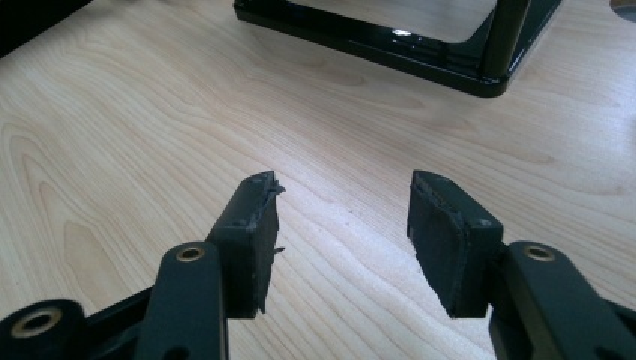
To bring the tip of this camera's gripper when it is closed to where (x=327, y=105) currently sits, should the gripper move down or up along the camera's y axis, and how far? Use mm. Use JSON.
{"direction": "up", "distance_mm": 62}

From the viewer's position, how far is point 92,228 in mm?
228

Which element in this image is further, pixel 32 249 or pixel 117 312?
pixel 32 249

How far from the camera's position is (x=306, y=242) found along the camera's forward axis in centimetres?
19.0

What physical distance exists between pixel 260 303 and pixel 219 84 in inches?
9.74

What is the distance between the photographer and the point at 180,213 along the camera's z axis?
0.219 meters

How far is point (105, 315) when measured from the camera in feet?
0.200

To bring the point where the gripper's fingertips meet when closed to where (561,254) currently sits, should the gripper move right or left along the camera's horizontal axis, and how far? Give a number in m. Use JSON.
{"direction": "right", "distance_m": 0.041}

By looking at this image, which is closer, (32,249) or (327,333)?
(327,333)

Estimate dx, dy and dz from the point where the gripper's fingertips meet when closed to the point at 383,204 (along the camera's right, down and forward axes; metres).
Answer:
(0.030, 0.008, 0.079)

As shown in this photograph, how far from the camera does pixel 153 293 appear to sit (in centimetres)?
5.7

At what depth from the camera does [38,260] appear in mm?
223

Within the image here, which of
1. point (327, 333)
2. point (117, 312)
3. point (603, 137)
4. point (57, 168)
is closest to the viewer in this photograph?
point (117, 312)

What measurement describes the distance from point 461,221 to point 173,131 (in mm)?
248

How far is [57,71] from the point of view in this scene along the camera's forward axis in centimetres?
35.7

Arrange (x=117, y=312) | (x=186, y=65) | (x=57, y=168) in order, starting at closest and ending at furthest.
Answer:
(x=117, y=312)
(x=57, y=168)
(x=186, y=65)

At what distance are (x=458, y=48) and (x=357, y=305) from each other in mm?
188

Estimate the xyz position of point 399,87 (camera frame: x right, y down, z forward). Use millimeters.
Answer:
(60, -67, 239)

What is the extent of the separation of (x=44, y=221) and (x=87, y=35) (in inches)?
10.28

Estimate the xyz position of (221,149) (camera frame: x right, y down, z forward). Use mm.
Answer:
(-71, -23, 243)

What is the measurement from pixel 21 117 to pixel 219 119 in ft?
0.739

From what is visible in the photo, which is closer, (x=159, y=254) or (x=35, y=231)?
(x=159, y=254)

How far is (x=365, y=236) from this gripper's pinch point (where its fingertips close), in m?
0.078

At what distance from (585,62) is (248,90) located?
0.244 meters

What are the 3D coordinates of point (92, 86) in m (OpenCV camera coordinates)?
(-0.227, -0.094, 0.326)

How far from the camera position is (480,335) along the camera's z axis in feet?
0.484

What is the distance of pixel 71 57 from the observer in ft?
1.204
